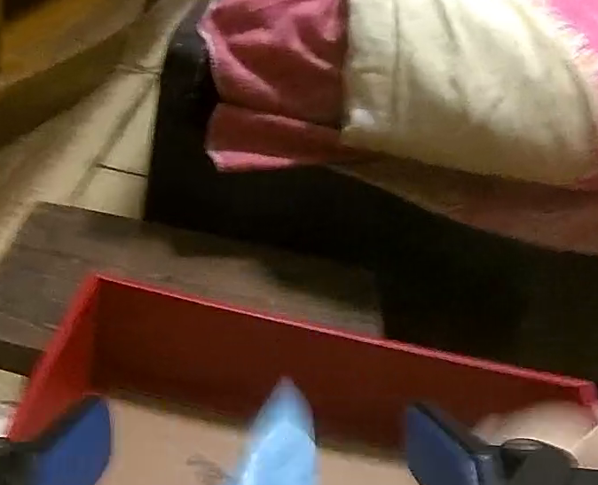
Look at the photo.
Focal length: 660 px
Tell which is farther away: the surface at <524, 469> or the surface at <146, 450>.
surface at <146, 450>
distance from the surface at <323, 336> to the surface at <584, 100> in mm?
252
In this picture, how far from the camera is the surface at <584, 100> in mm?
423
